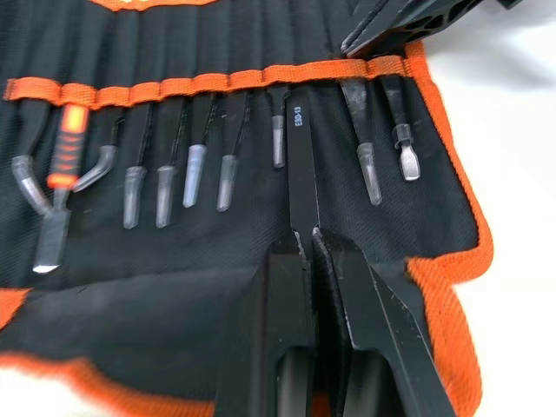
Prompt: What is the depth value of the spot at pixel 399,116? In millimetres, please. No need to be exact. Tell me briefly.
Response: It's 145mm away.

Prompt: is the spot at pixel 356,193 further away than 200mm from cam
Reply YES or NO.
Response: NO

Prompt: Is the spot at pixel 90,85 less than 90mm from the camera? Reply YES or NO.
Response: NO

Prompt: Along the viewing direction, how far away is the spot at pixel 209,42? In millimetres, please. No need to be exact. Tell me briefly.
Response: The depth is 172mm.

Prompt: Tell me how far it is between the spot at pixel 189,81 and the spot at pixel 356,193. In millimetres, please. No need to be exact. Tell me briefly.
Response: It's about 94mm.

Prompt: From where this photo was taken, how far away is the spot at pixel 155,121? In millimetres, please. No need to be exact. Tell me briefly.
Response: I'd say 152mm.

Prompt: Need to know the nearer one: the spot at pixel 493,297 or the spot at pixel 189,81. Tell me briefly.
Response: The spot at pixel 493,297 is nearer the lens.

